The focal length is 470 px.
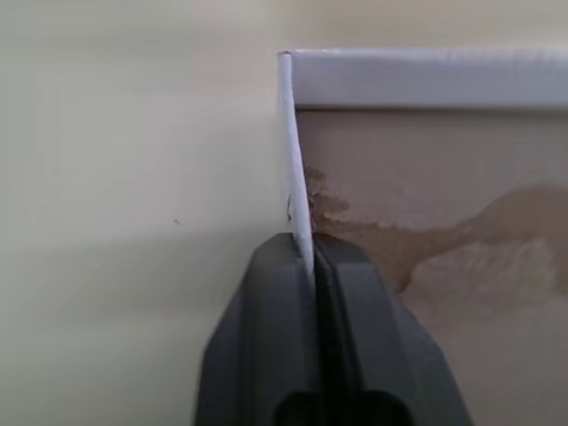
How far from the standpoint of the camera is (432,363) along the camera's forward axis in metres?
0.06

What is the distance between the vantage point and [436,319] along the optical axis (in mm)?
104

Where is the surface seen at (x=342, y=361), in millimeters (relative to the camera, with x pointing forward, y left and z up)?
(62, -8, -19)

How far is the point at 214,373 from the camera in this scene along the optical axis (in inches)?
2.41

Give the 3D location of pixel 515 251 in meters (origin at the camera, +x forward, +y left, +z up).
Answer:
(0.110, -0.053, -0.009)

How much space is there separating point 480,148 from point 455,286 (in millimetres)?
35

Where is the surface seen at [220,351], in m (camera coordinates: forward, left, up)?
(0.063, 0.009, -0.019)

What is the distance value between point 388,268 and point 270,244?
0.109 feet

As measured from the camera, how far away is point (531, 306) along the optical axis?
107mm

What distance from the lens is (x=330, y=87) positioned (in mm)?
111

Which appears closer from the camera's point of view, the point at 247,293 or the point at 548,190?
the point at 247,293

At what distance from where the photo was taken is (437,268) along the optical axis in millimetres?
106

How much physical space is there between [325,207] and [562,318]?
5.9 cm

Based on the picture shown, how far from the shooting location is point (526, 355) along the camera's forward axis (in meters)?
0.10

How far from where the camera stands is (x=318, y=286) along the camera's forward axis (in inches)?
2.90

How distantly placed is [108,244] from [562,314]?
0.343 ft

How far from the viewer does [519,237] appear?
11.1 centimetres

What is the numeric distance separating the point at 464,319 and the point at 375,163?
40 millimetres

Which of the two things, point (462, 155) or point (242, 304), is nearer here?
point (242, 304)

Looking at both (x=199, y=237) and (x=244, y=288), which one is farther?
(x=199, y=237)

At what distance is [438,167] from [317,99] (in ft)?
0.11
